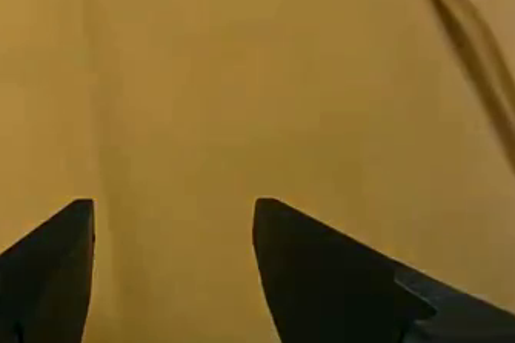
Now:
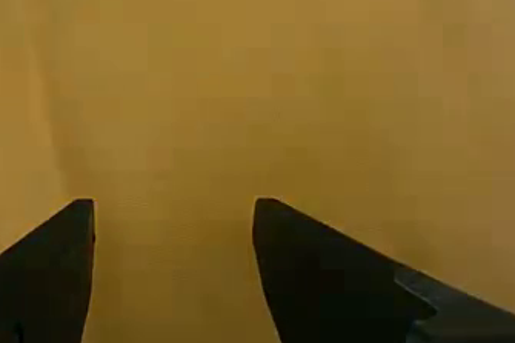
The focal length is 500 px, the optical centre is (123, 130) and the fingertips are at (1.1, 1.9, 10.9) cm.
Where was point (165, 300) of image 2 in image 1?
[187, 301]
